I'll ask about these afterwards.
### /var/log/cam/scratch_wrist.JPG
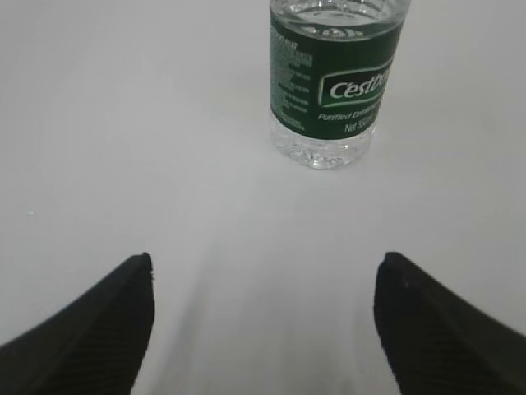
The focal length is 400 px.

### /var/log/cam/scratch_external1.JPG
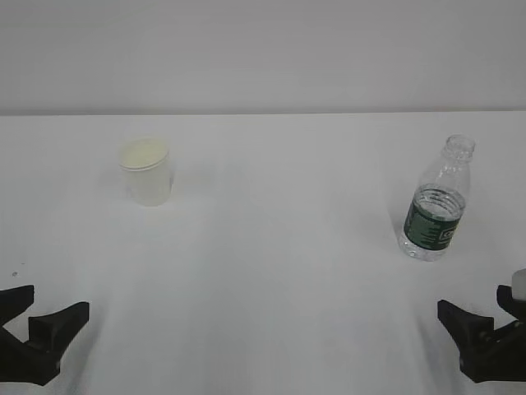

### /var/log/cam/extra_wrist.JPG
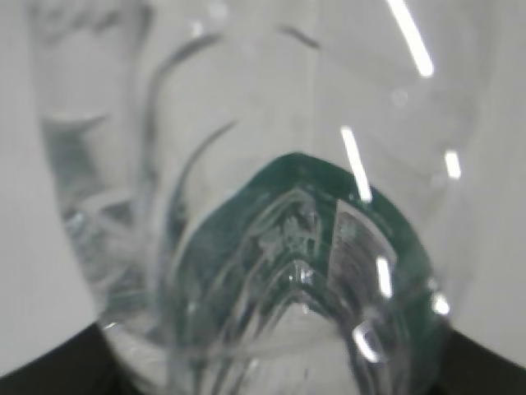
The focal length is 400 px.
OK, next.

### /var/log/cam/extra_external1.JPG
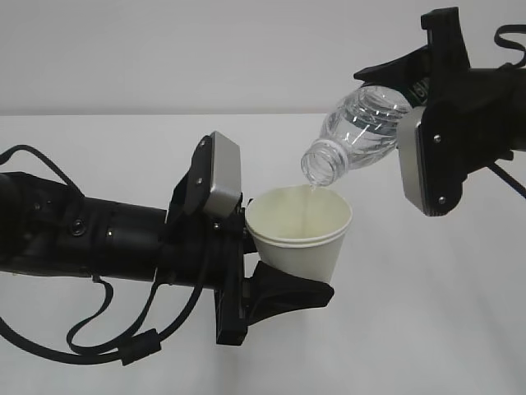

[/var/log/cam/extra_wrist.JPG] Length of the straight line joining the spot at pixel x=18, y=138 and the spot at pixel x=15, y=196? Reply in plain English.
0.050 metres or so.
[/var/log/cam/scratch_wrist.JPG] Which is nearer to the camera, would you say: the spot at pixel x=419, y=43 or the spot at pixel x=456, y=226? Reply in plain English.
The spot at pixel x=456, y=226 is closest.
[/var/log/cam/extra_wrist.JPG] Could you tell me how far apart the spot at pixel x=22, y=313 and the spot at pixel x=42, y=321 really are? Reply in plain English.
Straight line: 0.020 metres.
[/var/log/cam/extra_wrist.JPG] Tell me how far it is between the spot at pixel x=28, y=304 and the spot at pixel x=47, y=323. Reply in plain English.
Just about 0.024 metres.
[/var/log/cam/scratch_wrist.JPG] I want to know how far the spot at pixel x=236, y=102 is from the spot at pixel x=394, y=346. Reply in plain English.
That's roughly 0.191 metres.
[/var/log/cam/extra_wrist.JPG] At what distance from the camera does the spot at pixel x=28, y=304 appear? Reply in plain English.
Approximately 0.363 metres.
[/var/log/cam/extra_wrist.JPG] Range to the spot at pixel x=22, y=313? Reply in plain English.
Approximately 0.363 metres.
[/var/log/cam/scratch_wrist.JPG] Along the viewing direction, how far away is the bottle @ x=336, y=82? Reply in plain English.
Maybe 0.174 metres.
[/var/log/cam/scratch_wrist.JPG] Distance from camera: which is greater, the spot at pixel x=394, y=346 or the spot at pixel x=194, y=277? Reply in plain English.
The spot at pixel x=194, y=277 sits farther back.
